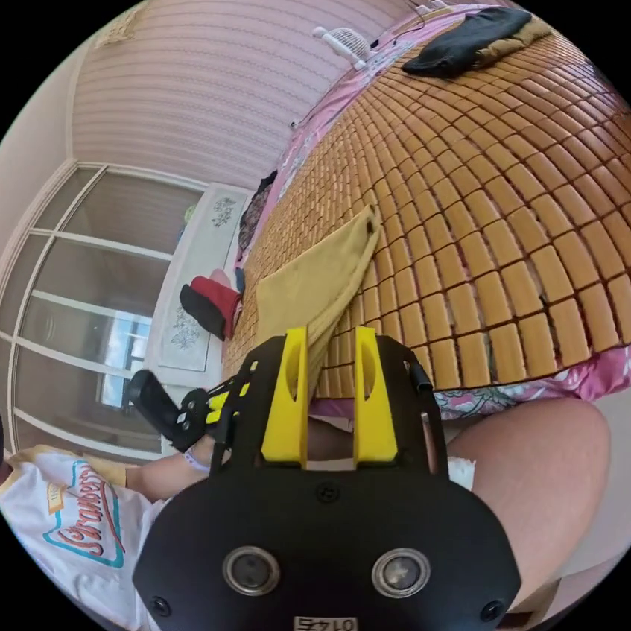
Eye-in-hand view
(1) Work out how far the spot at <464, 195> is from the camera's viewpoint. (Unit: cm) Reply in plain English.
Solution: About 16 centimeters.
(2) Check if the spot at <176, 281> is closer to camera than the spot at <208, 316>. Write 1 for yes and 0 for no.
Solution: 0
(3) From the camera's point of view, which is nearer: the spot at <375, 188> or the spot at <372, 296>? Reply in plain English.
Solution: The spot at <372, 296> is closer.
